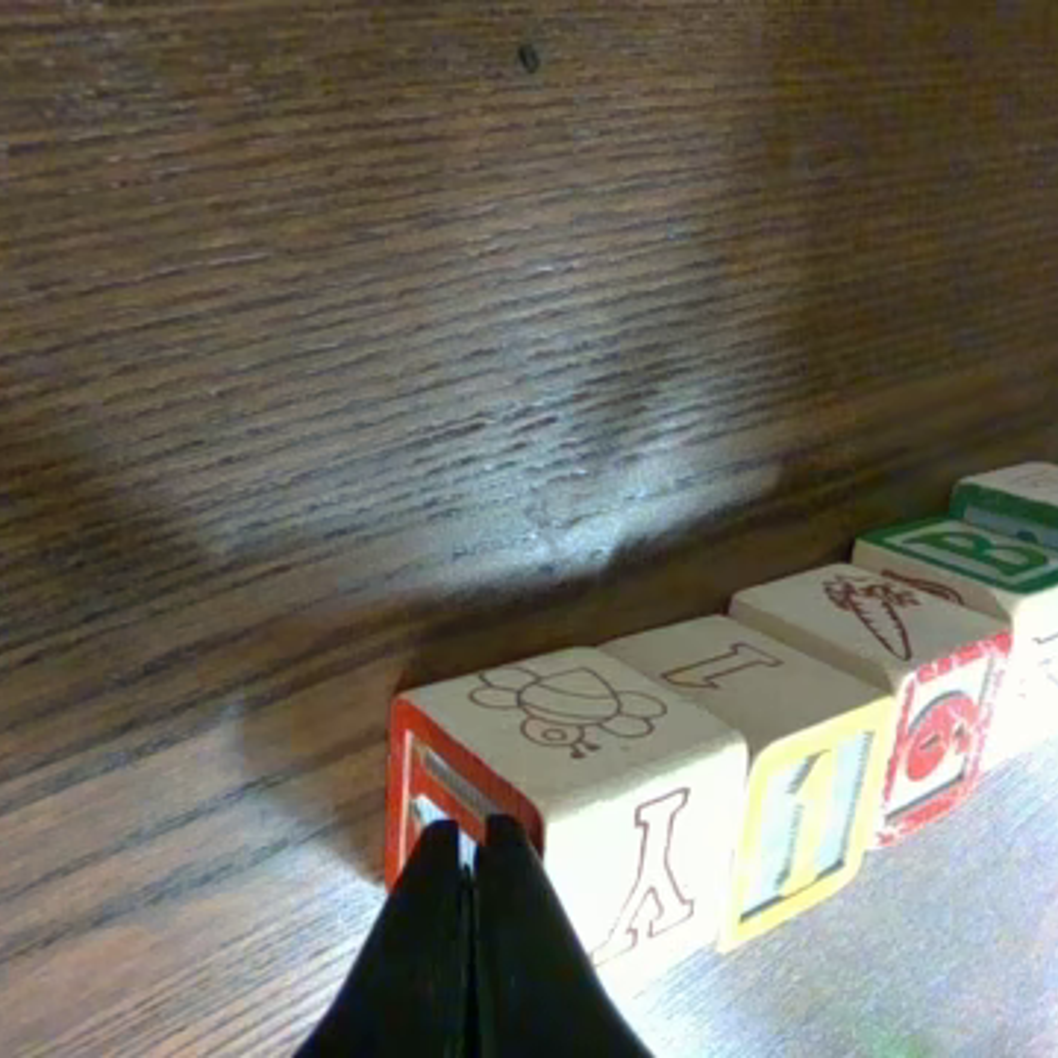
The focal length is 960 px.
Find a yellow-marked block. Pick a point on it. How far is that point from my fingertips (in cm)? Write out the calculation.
Where the fingertips would meet: at (472, 869), depth ≈ 9.5 cm
Yellow-marked block: at (815, 718), depth ≈ 11.7 cm
Ahead = object depth − fingertip depth = 11.7 − 9.5 = 2.2 cm
Right of the fingertips ≈ 4.2 cm
Down from the fingertips ≈ -1.1 cm
Total distance = √(ahead² + right² + down²) = √(2.2² + 4.2² + (-1.1)²) = 4.9 cm
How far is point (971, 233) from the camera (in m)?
0.16
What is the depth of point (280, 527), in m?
0.10
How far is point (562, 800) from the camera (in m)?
0.09
